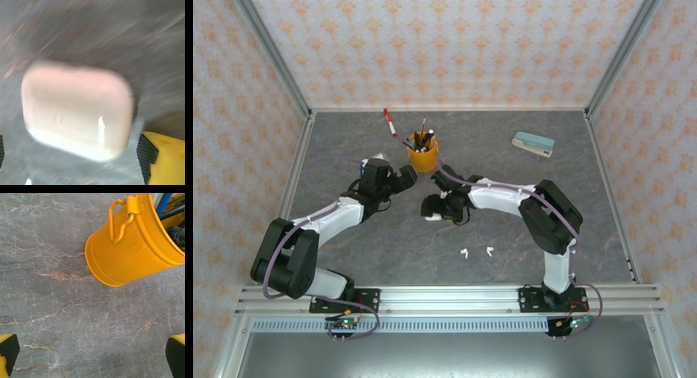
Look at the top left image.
Lining my fingers up with the pale pink-white charging case seen at (x=77, y=112) takes a sideways move of 3 millimeters to the right.
Judging by eye, the pale pink-white charging case seen at (x=77, y=112) is 91 millimeters from the camera.
